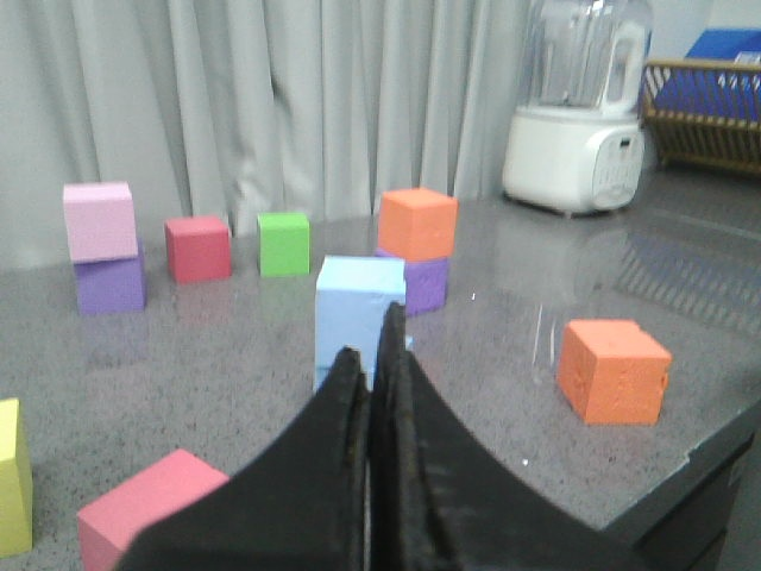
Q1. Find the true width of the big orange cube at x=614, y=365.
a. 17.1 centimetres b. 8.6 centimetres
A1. b

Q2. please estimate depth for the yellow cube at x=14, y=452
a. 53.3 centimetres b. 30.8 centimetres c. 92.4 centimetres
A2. b

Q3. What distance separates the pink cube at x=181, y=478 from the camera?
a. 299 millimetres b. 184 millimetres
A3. a

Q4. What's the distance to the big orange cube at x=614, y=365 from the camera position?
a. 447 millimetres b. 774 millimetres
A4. a

